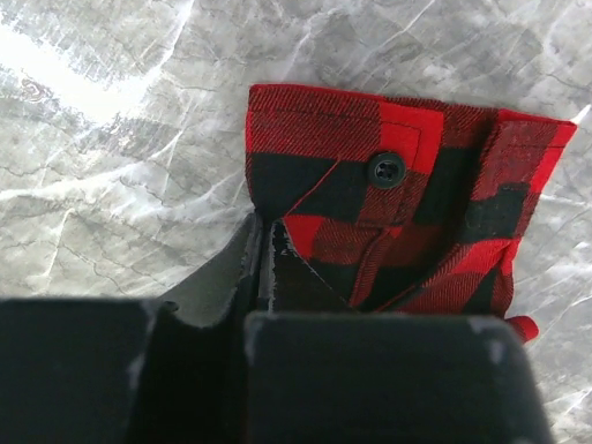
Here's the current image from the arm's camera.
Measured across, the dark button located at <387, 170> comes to 1.2 cm.
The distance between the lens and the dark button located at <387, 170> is 14.2 cm.
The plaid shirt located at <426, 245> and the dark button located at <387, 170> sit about 3.4 cm from each other.
